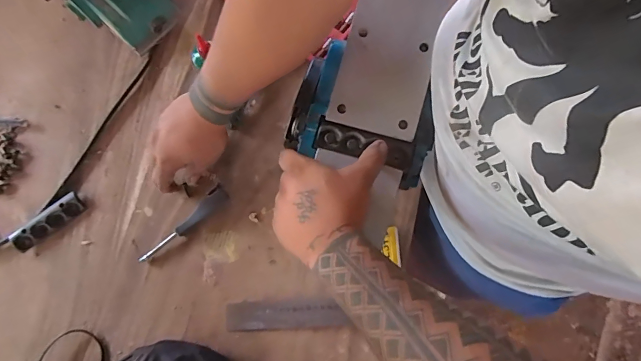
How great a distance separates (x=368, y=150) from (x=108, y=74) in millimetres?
462

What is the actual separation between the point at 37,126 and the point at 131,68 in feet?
0.554

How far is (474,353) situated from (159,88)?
1.845ft

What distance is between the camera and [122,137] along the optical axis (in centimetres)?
57.9

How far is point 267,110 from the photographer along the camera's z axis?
23.06 inches

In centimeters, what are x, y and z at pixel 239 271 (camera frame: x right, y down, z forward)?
(-11.7, 13.2, 54.5)

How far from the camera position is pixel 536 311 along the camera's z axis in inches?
19.68

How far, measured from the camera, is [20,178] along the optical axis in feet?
1.871

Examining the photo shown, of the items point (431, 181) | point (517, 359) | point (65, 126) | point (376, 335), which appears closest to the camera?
point (517, 359)

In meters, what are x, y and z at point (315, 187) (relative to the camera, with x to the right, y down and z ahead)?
(-0.005, 0.006, 0.367)

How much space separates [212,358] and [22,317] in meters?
0.285

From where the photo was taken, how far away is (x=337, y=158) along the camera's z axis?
1.368ft

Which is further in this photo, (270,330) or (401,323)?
(270,330)

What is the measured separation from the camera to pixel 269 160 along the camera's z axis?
0.570 m

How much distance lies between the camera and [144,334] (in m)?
0.527

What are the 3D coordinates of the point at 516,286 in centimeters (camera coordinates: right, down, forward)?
(25.0, 13.5, 48.3)

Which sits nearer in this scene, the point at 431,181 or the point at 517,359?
the point at 517,359

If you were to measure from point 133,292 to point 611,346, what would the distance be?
1.388 m

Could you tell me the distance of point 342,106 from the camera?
0.419m

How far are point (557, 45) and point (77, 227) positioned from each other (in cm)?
61.4

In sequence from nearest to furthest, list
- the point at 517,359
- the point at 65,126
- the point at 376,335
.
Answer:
the point at 517,359, the point at 376,335, the point at 65,126

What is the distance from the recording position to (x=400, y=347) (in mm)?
286

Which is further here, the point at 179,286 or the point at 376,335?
the point at 179,286
